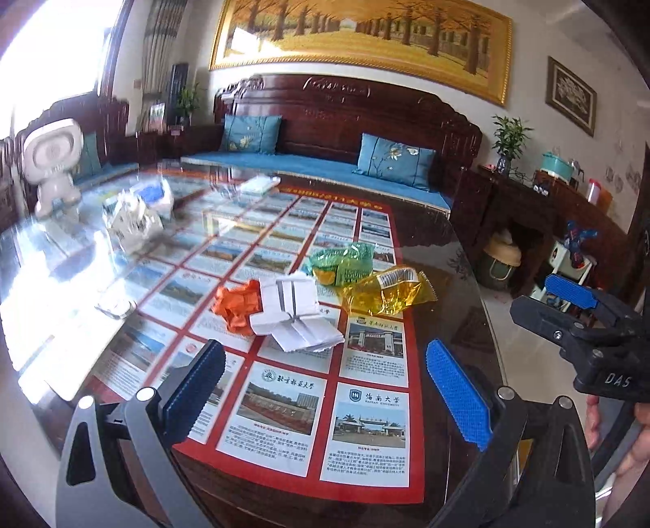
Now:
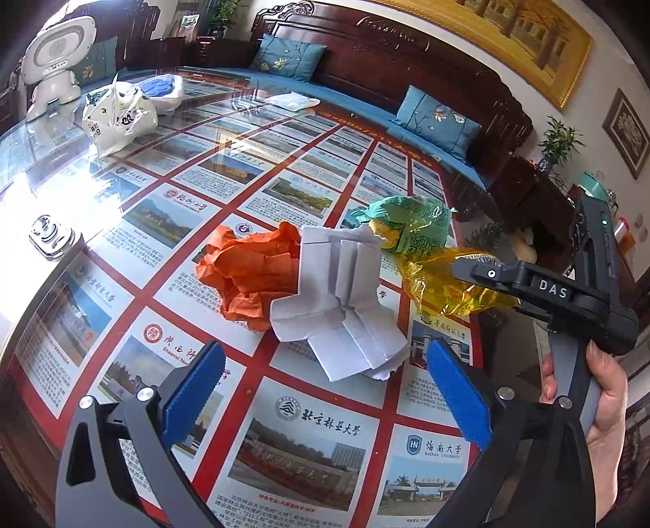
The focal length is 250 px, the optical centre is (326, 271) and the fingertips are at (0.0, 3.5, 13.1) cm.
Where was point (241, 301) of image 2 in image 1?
[235, 319]
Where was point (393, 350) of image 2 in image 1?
[326, 337]
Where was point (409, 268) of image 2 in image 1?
[343, 291]
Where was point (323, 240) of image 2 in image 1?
[273, 283]
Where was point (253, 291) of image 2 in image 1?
[241, 313]
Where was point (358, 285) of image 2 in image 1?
[299, 305]
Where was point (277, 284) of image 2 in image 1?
[253, 309]
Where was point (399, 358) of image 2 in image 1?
[333, 342]
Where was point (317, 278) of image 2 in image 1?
[273, 303]
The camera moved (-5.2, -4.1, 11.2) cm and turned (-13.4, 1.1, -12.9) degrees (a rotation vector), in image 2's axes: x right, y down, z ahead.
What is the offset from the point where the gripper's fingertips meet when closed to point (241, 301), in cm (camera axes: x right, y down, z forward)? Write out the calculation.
Same point in image 1: (235, 319)
Lens distortion: small
Corrected for the turn = (235, 319) rotated by (13.4, -1.1, 12.9) degrees = (228, 239)
Shift in y = 239 − 301 = -62 px
Pixels from centre = 239 − 271 = -32 px
Depth = (focal length × move down − pixels from centre × move ahead) / shift = (250 × (-4.1) − (-32) × 11.2) / (-62) = (-1025 − (-358.4)) / (-62) = -666.6 / (-62) = 10.8 cm
Right of the camera ≈ -3.8 cm
Down from the camera ≈ 1.3 cm
From the fingertips = (right, down, depth) − fingertips = (-3.8, 1.3, 10.8) − (0.0, 3.5, 13.1) = (-3.8, -2.2, -2.3) cm
Would closing now pinch that exact spot? no
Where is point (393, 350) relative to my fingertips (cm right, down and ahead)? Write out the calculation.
Same point in image 1: (326, 337)
Lens distortion: small
Corrected for the turn = (326, 337) rotated by (13.4, -1.1, 12.9) degrees = (313, 275)
Shift in x = 313 − 393 = -80 px
Pixels from centre = 313 − 326 = -13 px
Depth = (focal length × move right − pixels from centre × move ahead) / shift = (250 × (-5.2) − (-13) × 11.2) / (-80) = (-1300 − (-145.6)) / (-80) = -1154.4 / (-80) = 14.4 cm
Right of the camera ≈ 4.1 cm
Down from the camera ≈ 4.9 cm
From the fingertips = (right, down, depth) − fingertips = (4.1, 4.9, 14.4) − (0.0, 3.5, 13.1) = (4.1, 1.4, 1.3) cm
Would closing now pinch that exact spot? maybe
